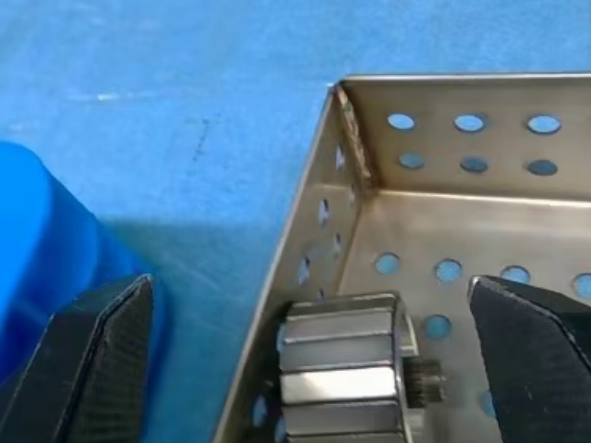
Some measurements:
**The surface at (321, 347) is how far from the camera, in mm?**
125 millimetres

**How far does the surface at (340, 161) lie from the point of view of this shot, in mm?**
155 millimetres

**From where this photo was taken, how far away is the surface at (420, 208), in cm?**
16.9 centimetres

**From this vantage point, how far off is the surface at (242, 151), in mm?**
198 millimetres

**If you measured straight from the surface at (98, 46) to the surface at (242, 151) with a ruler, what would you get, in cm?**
9.8 centimetres

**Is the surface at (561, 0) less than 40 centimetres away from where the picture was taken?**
yes

